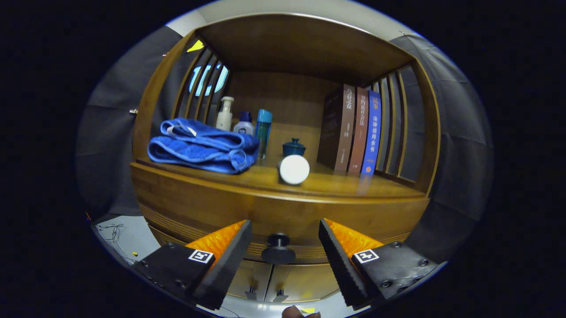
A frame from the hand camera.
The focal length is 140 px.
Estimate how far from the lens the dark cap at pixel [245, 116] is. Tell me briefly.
Roughly 14.6 in from the viewpoint.

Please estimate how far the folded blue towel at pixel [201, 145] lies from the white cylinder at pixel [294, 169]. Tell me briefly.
5.3 in

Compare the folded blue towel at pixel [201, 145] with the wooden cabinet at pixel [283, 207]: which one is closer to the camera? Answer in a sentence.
The wooden cabinet is closest.

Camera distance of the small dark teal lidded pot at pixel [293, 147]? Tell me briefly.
15.0 in, roughly.

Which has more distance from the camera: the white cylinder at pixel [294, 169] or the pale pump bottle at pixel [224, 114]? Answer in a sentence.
I'd go with the pale pump bottle.

